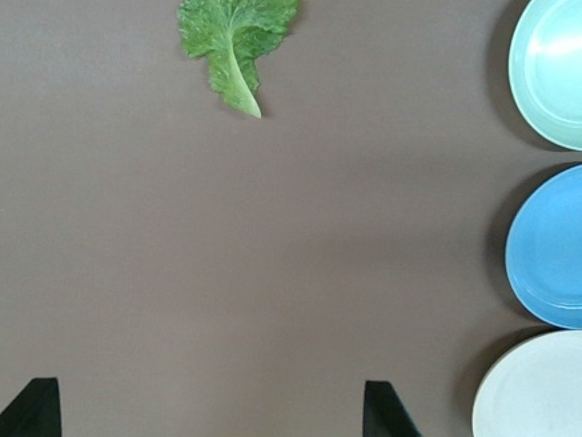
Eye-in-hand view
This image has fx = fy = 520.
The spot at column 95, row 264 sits 60.6 cm from the camera.
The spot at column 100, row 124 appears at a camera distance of 56.9 cm.
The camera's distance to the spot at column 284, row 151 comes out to 58.9 cm.
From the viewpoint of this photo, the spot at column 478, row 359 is 66.2 cm away.
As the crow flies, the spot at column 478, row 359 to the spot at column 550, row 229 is 17.9 cm.
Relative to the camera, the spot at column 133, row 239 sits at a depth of 60.2 cm.
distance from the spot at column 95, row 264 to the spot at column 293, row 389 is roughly 29.3 cm
